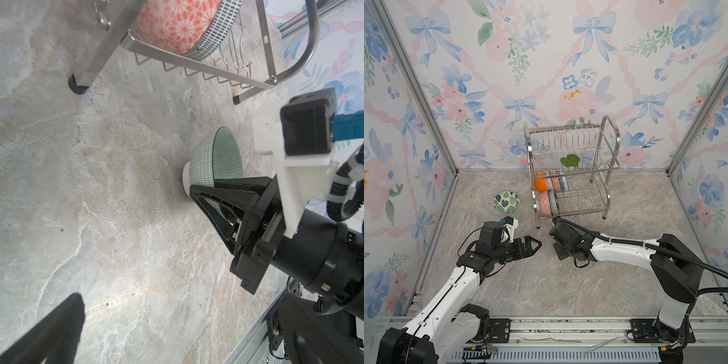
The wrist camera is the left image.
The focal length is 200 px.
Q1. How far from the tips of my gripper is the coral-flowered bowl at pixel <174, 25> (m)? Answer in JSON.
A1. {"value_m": 0.17}

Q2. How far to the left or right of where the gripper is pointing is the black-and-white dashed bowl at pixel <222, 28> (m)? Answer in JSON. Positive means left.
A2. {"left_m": -0.03}

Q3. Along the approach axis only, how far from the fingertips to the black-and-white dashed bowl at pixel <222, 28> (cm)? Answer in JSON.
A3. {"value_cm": 14}

